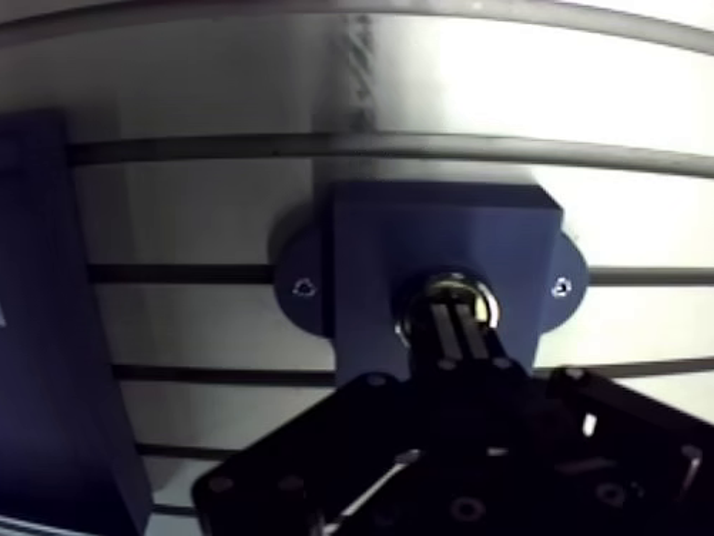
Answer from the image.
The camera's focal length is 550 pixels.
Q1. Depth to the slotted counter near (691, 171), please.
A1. roughly 19.0 centimetres

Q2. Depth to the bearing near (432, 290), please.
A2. roughly 17.3 centimetres

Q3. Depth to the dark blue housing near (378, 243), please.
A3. roughly 17.2 centimetres

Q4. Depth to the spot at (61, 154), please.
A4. roughly 17.2 centimetres

